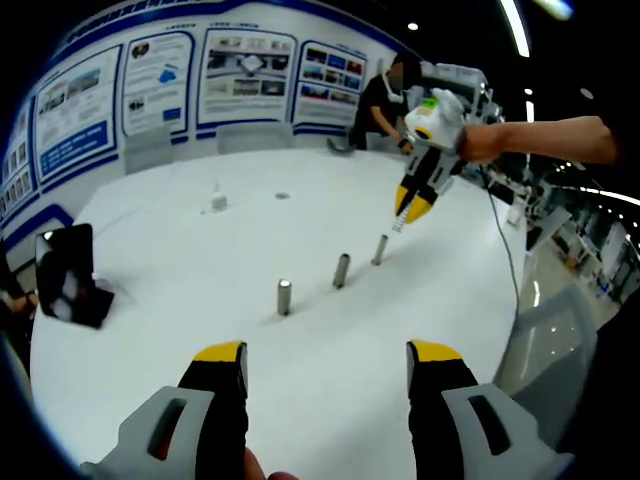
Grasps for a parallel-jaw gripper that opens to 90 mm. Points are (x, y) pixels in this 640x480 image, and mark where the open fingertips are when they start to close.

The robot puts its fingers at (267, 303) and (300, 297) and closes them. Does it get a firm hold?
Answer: Yes

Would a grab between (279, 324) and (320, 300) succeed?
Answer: No

